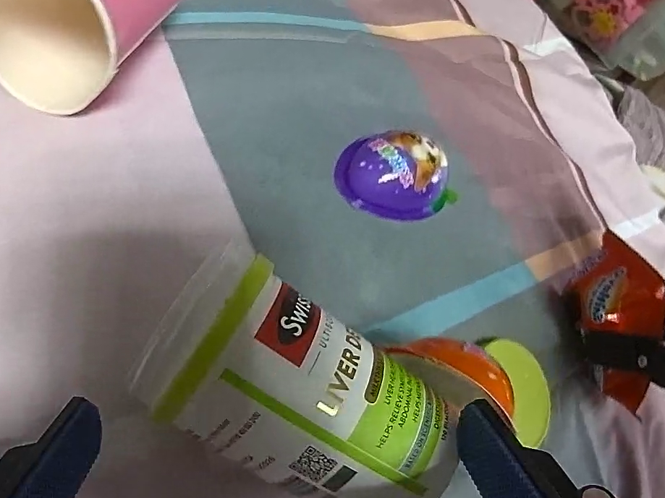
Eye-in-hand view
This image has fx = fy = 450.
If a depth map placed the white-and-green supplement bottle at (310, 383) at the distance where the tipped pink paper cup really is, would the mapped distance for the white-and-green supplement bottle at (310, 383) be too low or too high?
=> too high
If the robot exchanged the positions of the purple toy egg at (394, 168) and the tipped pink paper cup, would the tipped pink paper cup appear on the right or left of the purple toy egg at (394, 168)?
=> right
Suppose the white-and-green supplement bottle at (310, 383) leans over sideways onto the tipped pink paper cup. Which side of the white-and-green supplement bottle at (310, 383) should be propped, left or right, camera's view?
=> left
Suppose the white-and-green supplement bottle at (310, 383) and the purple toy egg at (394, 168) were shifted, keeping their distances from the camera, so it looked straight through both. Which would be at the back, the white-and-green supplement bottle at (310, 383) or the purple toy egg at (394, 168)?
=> the purple toy egg
